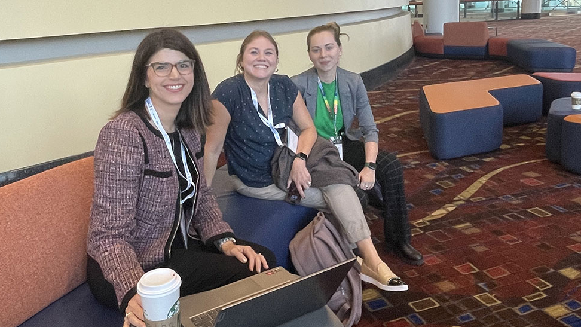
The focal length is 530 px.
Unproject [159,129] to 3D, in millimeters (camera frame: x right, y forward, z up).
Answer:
(-457, 1848, 119)

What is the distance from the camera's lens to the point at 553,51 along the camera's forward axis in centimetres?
769

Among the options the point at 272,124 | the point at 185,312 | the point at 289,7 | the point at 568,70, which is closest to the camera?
the point at 185,312

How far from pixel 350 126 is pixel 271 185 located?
2.30ft

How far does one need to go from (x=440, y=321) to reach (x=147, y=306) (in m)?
1.53

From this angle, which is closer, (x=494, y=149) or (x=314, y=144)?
(x=314, y=144)

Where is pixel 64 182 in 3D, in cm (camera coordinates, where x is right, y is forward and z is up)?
(-86, 201, -7)

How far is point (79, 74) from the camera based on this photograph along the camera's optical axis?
317cm

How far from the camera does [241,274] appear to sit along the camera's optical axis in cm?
188

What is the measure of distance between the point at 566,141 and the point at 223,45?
2.79 m

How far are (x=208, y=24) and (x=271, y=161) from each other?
1993 millimetres

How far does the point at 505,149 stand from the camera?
15.6ft

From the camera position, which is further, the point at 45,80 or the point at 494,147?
the point at 494,147

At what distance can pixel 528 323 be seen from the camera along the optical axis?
2.27m

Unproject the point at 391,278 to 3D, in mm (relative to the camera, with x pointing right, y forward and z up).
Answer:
(454, 2389, -520)

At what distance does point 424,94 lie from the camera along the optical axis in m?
5.09

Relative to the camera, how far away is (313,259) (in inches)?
93.0

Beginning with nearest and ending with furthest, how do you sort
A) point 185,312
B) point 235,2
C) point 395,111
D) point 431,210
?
point 185,312, point 431,210, point 235,2, point 395,111

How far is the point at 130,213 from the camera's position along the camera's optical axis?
1.73m

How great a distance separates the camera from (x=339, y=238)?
2456 mm

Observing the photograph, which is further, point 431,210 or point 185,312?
point 431,210

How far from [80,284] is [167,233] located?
15.4 inches

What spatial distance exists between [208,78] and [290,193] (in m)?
1.92
